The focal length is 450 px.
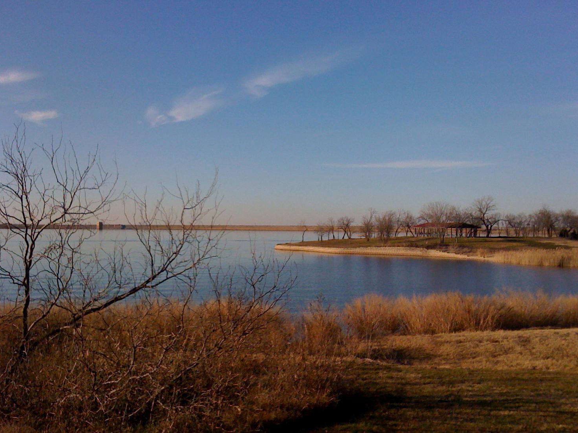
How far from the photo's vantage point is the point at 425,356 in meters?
11.2

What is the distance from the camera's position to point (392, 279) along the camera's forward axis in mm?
33888

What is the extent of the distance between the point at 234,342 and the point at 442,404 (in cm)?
320

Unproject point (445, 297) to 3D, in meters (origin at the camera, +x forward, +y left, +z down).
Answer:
(16.06, -5.61, 2.91)

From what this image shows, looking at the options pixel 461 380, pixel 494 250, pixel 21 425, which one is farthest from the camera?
pixel 494 250

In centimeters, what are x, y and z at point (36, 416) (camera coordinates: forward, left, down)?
(546, 304, 241)

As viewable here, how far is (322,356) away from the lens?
7.25 m

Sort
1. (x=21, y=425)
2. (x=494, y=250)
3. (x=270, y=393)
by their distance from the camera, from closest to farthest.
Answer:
(x=21, y=425) → (x=270, y=393) → (x=494, y=250)

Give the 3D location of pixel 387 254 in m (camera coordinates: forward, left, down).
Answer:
(67.66, -14.85, 5.75)

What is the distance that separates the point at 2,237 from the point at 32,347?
77.2 inches

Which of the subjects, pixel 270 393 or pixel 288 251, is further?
pixel 288 251

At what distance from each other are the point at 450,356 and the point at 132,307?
24.4 feet

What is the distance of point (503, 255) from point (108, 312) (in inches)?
2026

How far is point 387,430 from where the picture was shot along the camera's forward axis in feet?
18.6

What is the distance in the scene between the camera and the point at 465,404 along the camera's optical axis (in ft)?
21.7

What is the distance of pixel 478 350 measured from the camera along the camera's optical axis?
11.2m

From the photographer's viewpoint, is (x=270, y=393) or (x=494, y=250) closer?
(x=270, y=393)

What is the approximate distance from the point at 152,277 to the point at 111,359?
1099mm

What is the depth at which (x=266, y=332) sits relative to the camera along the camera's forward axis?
9.26 metres

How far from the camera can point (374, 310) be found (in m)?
14.9

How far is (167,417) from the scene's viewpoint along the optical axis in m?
5.27

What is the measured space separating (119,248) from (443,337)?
1006 centimetres

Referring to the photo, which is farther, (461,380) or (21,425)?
(461,380)
